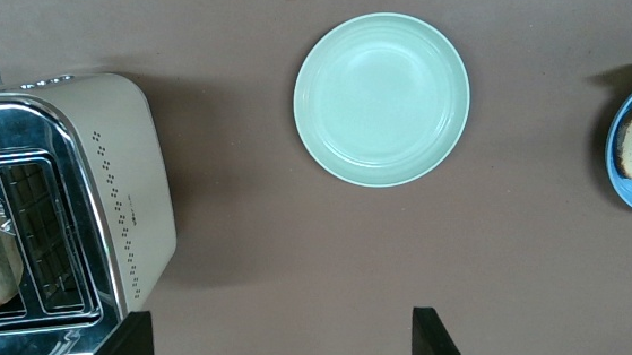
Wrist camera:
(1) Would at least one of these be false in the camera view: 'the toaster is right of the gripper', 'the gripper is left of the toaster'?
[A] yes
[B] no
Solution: A
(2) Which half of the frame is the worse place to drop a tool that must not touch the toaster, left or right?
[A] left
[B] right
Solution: A
